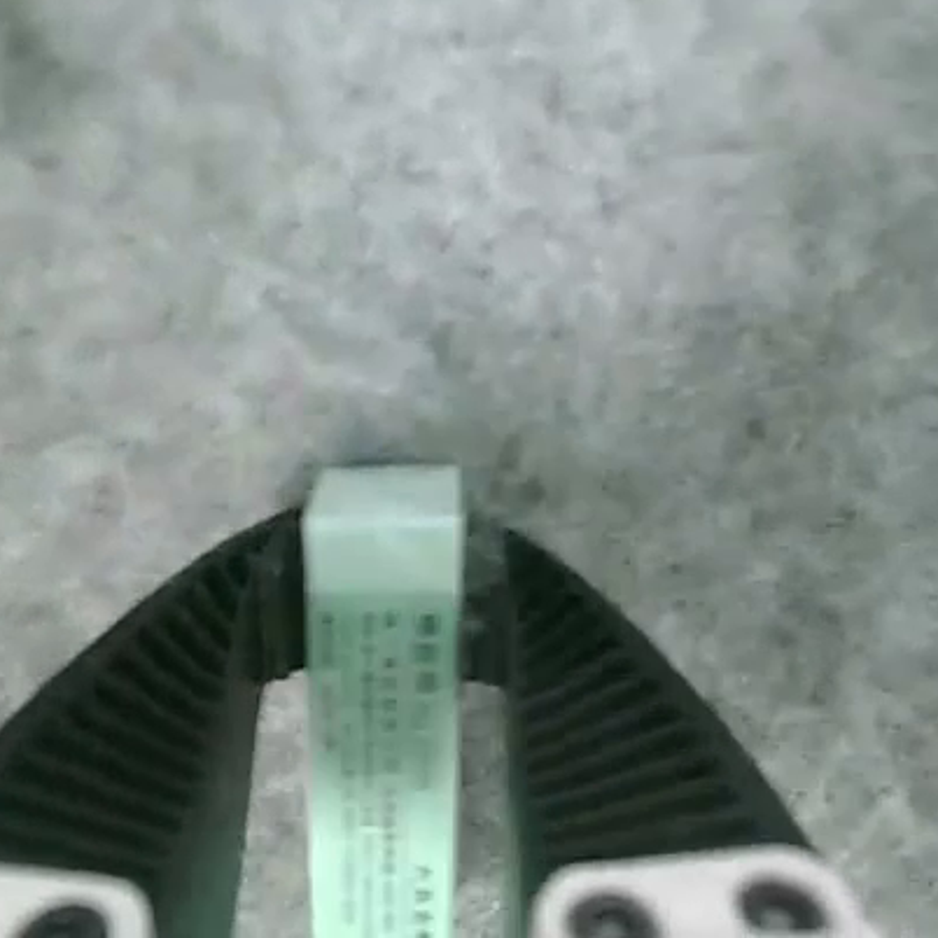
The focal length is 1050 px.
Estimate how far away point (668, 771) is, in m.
0.089
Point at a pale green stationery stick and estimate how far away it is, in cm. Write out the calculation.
Pixel: (381, 705)
Opposite edges: (309, 702), (458, 702)
Size in pixels = 458 − 309 = 149 px
Physical size ≈ 1.6 cm
Depth = focal length × physical size ÷ size in pixels = 1050 × 1.6 ÷ 149 = 11.3 cm
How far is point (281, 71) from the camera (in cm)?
11.1
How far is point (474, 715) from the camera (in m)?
0.126
